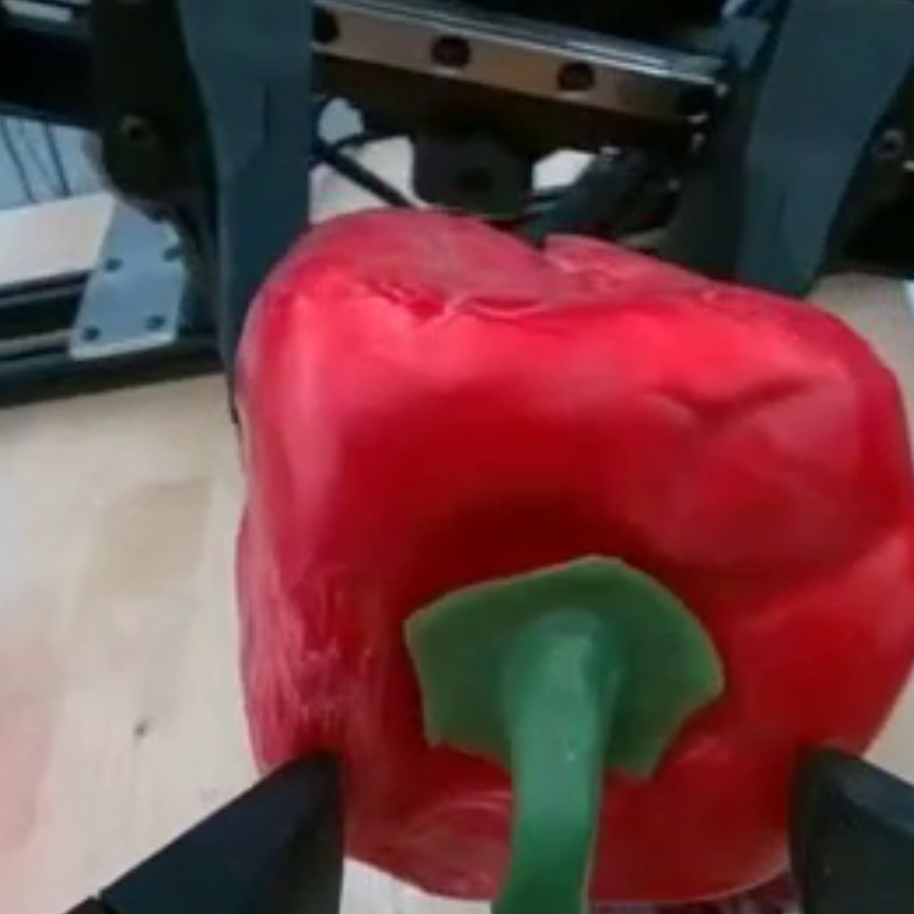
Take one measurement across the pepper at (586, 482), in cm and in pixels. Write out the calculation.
Real span ≈ 6.5 cm
Endpoints: (586, 239), (586, 912)
Span in the image = 912 - 239 = 673 px
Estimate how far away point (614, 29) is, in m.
0.173
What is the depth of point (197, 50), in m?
0.138
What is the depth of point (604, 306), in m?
0.096
